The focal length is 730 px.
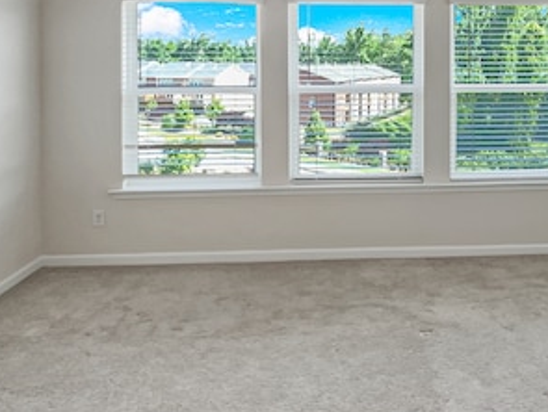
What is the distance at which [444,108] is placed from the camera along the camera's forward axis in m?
5.41

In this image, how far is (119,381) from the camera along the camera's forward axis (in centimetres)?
352

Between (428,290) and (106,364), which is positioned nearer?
(106,364)

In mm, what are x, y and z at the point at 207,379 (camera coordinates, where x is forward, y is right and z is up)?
(3482, -297, -806)

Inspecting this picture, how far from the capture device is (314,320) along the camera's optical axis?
4.23 metres

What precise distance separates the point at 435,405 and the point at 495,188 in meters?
2.79

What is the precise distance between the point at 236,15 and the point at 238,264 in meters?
1.86

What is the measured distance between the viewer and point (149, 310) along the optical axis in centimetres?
456

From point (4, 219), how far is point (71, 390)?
1988mm

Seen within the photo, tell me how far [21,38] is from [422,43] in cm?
280

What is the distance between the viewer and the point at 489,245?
5480mm

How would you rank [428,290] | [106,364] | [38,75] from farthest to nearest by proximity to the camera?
[38,75] → [428,290] → [106,364]

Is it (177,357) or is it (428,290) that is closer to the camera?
(177,357)

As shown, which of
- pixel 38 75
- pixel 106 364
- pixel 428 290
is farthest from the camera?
pixel 38 75

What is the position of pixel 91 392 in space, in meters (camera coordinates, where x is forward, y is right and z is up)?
(3.42, -0.79, -0.83)

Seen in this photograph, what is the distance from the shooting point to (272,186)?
5.55m

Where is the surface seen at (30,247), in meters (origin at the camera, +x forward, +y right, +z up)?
(5.52, -1.70, -0.29)

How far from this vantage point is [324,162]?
5591 millimetres

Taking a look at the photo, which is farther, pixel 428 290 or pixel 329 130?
pixel 329 130

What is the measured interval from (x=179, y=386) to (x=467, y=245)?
2871 mm

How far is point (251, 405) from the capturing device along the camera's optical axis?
317 cm

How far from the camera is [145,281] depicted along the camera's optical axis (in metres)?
5.23

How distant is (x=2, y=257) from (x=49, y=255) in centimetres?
64
